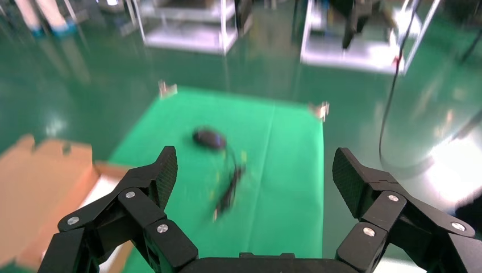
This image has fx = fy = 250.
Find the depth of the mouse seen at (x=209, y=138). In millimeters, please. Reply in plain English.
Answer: The z-distance from the camera to the mouse seen at (x=209, y=138) is 689 mm.
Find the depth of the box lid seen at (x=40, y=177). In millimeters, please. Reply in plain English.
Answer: The z-distance from the camera to the box lid seen at (x=40, y=177) is 608 mm.
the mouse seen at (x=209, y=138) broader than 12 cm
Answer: No.
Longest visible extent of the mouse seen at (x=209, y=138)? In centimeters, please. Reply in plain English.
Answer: The physical length of the mouse seen at (x=209, y=138) comes to roughly 10.1 cm.
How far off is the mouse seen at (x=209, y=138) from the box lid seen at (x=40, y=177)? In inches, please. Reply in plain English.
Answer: The estimated distance from the mouse seen at (x=209, y=138) to the box lid seen at (x=40, y=177) is 16.9 in.
